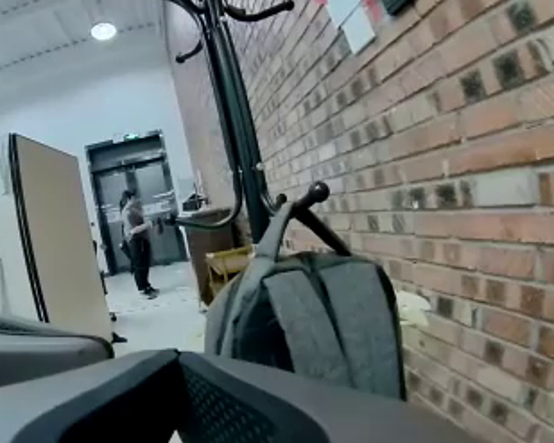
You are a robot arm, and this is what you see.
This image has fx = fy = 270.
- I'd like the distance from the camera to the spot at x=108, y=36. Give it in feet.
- approximately 11.9ft
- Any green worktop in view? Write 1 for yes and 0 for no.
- 0
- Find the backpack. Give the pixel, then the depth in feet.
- x=323, y=312, 1.0ft
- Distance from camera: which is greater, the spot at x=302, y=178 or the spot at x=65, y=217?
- the spot at x=65, y=217
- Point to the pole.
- x=225, y=86
